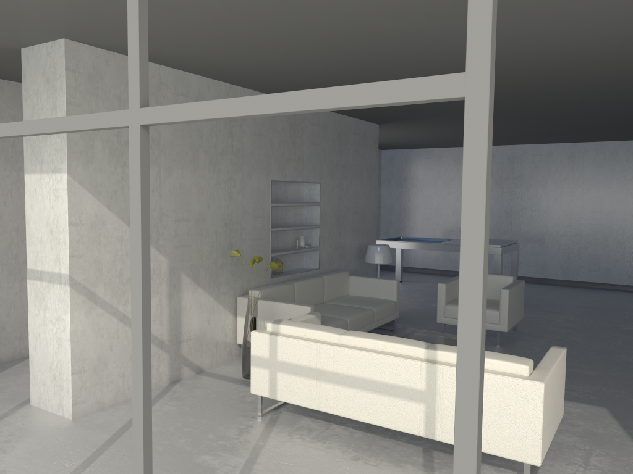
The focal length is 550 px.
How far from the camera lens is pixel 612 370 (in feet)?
16.0

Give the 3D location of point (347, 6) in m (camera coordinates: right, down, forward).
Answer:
(0.16, -1.20, 2.84)

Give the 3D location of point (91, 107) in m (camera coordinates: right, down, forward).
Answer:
(-1.51, -0.87, 3.68)

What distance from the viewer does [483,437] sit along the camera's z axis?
2931 millimetres

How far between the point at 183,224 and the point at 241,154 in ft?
3.13

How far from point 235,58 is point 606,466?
11.5 ft

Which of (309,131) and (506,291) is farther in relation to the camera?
(309,131)

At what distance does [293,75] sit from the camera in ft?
14.7

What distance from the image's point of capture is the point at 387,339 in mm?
3323

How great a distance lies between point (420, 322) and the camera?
21.9 ft

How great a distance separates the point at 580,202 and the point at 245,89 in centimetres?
684

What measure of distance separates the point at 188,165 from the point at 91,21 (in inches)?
58.6

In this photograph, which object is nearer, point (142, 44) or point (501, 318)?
point (142, 44)

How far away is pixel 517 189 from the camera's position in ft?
32.7

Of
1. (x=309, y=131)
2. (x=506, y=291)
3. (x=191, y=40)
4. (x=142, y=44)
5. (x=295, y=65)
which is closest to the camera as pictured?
(x=142, y=44)

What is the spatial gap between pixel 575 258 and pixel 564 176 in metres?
1.44

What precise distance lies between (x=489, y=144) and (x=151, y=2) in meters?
2.33

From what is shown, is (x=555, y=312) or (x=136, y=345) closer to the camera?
(x=136, y=345)

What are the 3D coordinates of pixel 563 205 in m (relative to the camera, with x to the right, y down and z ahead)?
(4.31, -0.56, 9.56)

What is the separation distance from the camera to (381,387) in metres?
3.24

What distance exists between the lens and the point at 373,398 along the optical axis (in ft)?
10.7

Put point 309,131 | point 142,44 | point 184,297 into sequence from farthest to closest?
point 309,131
point 184,297
point 142,44

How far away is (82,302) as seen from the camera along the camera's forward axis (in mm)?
3696
